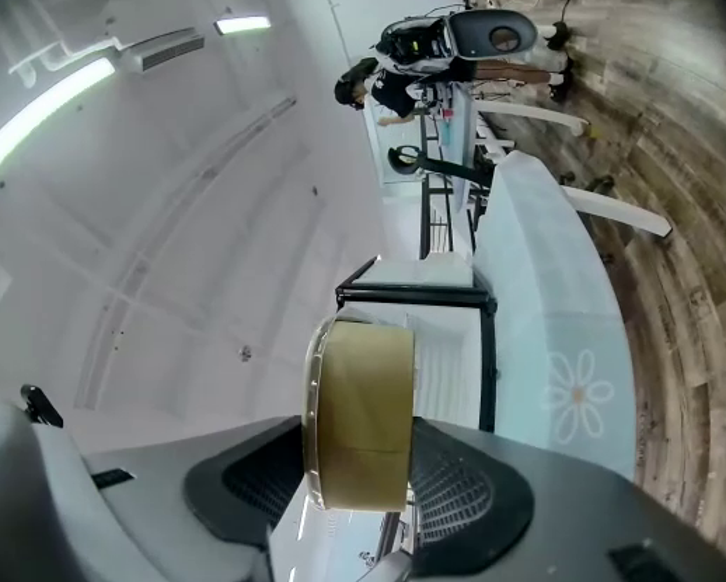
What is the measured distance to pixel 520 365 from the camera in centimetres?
34.8

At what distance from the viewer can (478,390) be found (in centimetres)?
44.8

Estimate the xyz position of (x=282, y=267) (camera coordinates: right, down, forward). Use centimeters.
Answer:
(-135.7, -41.9, 347.0)

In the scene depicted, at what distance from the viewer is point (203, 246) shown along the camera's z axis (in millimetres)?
2151

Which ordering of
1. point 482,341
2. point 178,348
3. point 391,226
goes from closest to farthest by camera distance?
1. point 482,341
2. point 178,348
3. point 391,226

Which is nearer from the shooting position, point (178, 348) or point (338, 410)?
point (338, 410)

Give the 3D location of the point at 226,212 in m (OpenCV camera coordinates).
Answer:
(-1.764, -1.060, 2.441)

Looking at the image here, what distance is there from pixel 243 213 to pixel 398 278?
292.8 cm

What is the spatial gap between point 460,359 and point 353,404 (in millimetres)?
700

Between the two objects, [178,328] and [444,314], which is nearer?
[444,314]

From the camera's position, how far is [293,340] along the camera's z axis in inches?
142.01

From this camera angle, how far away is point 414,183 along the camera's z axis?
15.863ft

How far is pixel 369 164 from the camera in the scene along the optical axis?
13.479 ft

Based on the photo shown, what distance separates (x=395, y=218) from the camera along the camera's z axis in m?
5.300

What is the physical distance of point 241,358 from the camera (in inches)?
92.84

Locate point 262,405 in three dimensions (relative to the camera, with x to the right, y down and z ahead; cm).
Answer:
(-154.9, 174.3, 279.0)

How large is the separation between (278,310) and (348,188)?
306.4 centimetres

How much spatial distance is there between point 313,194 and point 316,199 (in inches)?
5.21

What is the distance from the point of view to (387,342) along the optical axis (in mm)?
105

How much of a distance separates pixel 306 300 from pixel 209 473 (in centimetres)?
410.3

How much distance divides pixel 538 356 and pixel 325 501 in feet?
1.231

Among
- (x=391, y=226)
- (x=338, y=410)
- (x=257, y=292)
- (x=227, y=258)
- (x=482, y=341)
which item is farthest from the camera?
(x=391, y=226)
